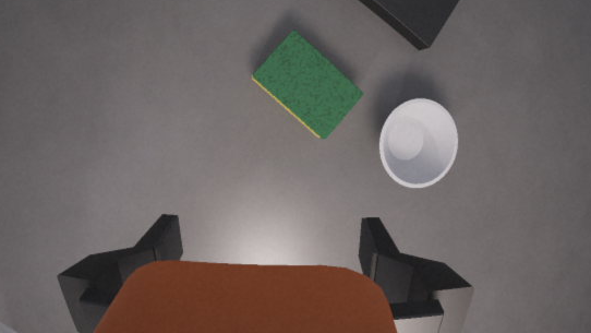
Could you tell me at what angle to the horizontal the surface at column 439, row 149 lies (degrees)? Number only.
60

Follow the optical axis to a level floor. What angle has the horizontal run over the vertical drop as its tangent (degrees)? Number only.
13

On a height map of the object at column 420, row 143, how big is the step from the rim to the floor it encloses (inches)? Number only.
1.3

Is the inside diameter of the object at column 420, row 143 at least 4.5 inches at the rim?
no

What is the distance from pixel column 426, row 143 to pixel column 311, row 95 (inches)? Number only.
5.3

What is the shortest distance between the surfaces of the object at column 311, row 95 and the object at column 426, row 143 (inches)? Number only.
1.2

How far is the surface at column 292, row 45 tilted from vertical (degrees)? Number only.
90

